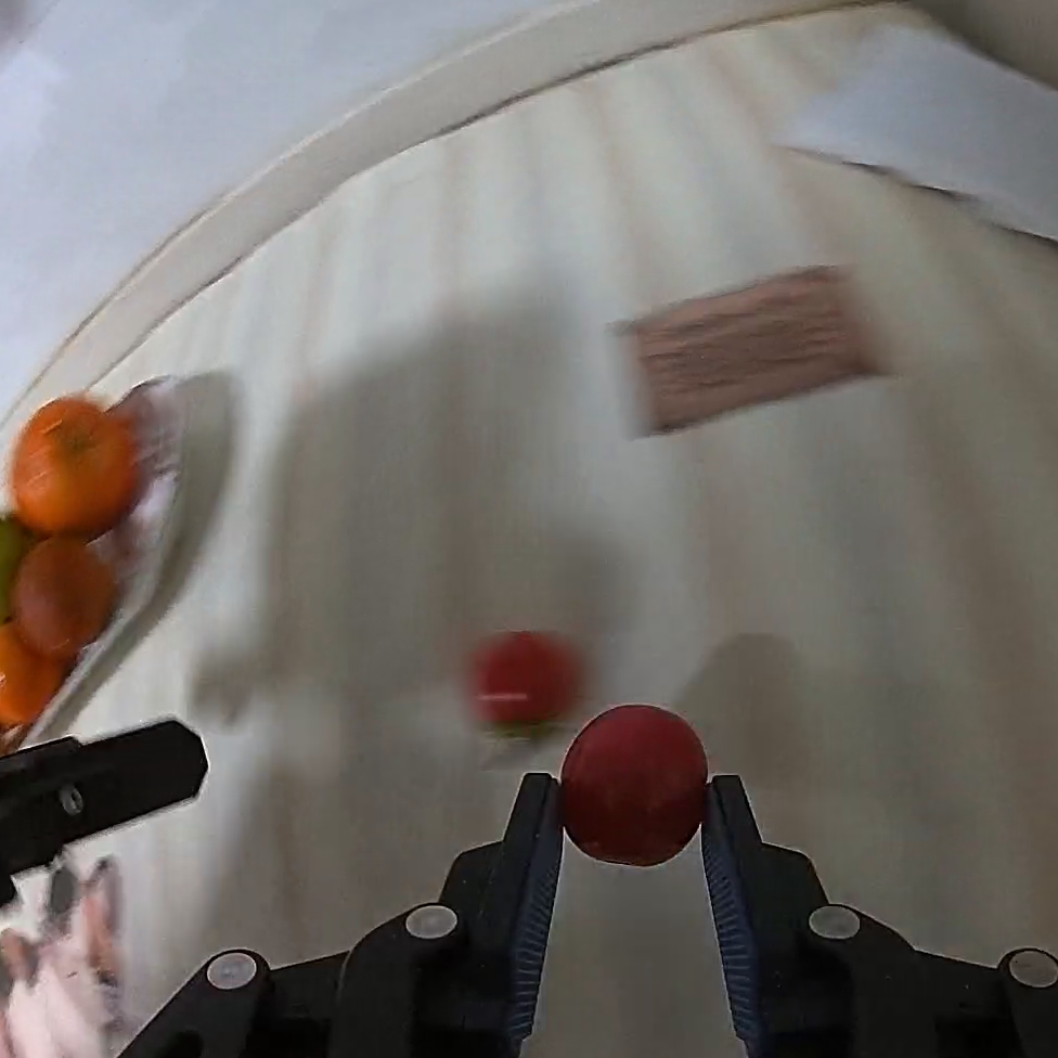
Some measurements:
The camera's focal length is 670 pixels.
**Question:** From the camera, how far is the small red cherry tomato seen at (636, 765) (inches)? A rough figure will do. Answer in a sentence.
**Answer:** The z-distance from the camera to the small red cherry tomato seen at (636, 765) is 4 in.

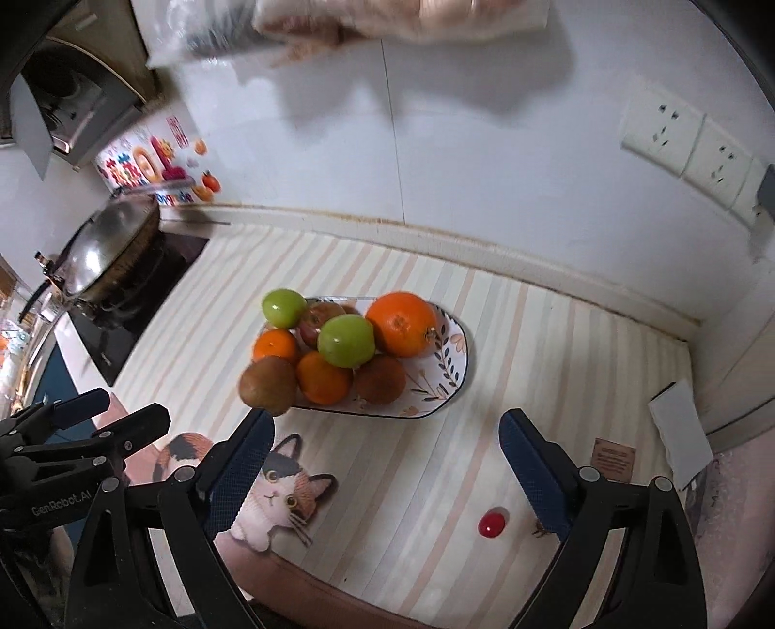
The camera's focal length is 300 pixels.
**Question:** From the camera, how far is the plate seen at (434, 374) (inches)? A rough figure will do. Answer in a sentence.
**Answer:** The z-distance from the camera to the plate seen at (434, 374) is 14 in.

